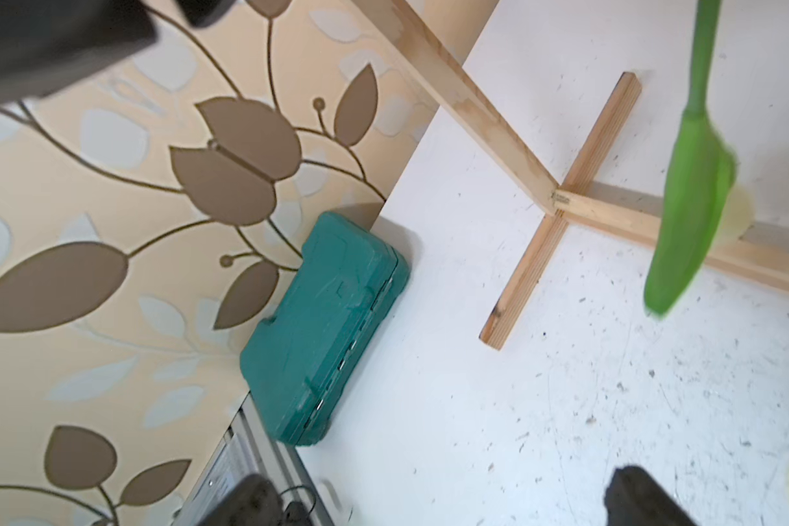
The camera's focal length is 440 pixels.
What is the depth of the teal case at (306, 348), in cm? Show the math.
True size ≈ 24.2 cm
Opposite edges: (265, 426), (369, 233)
Size in pixels = sqrt((369 - 265)^2 + (426 - 233)^2) = 219 px
Distance from the camera = focal length * true size / size in pixels = 440 * 24.2 / 219 = 48.6 cm
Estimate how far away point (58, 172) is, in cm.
44.7
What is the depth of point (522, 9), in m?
0.593
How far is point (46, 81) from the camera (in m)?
0.072
